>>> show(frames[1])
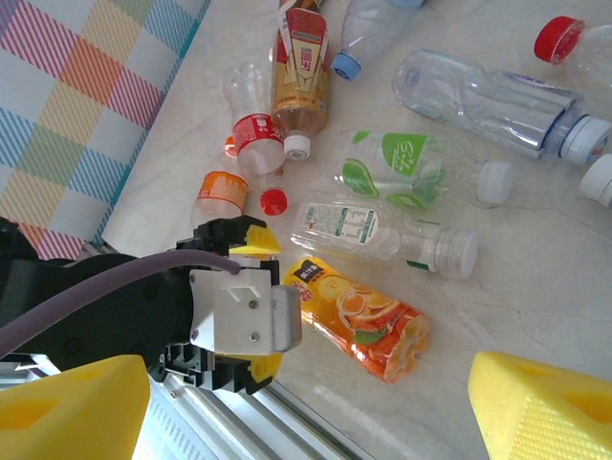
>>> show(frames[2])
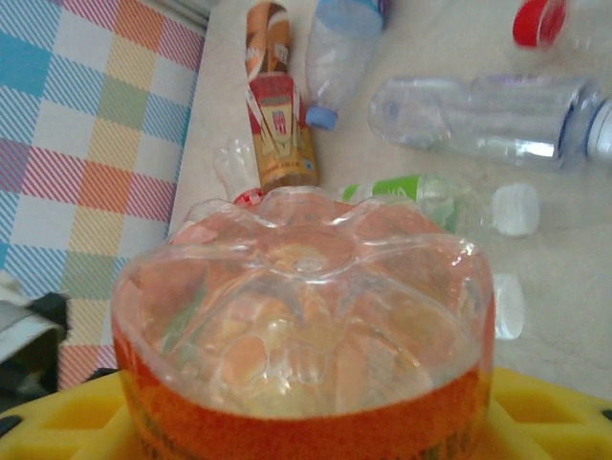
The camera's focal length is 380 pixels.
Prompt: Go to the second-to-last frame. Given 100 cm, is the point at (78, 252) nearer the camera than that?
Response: Yep

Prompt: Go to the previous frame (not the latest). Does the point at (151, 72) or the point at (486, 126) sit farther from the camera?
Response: My answer is the point at (151, 72).

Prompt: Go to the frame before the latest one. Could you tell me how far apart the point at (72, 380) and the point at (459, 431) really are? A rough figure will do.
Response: That's roughly 30 cm.

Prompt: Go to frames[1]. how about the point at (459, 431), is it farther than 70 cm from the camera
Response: Nope

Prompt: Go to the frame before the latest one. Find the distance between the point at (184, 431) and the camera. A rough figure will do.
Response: Close to 45 cm.

